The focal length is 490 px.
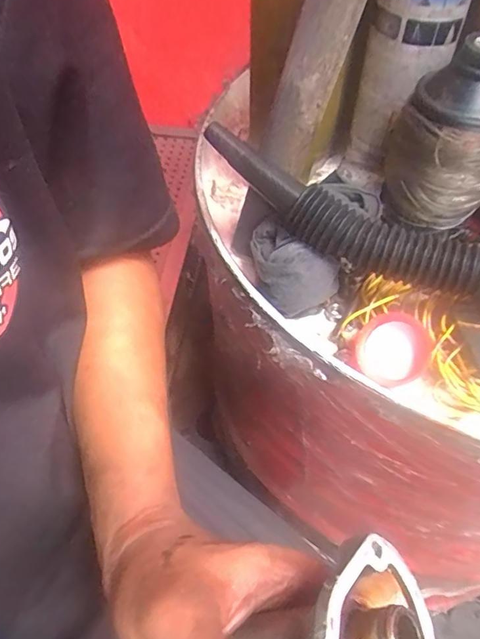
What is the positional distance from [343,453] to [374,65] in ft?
0.990

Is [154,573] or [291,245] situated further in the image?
[291,245]

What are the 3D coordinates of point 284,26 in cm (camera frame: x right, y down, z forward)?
(2.8, -18.0, 30.8)

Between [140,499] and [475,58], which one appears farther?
[475,58]

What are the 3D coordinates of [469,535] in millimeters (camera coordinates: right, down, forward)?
(198, 187, 400)

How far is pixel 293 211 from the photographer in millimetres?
312

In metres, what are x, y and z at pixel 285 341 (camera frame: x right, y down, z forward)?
(0.031, 0.015, 0.323)

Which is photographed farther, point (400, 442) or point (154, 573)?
point (400, 442)

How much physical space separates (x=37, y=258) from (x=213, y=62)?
0.696m

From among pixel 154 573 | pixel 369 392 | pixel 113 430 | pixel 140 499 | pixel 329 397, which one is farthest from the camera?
pixel 329 397

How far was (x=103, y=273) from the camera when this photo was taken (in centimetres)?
32.0

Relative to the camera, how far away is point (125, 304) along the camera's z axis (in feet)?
1.044

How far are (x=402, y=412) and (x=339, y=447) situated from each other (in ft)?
0.325

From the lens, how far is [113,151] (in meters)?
0.272

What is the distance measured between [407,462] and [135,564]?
8.58 inches

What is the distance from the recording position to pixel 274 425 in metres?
0.454

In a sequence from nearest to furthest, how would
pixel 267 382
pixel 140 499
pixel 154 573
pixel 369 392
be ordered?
1. pixel 154 573
2. pixel 140 499
3. pixel 369 392
4. pixel 267 382

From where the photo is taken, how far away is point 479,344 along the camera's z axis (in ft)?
0.991

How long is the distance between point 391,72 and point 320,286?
17.9cm

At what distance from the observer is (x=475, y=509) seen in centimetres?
35.4

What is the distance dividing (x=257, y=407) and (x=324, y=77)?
29.0 cm

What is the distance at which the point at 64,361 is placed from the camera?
0.291 m

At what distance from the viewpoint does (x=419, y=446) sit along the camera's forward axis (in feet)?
1.033
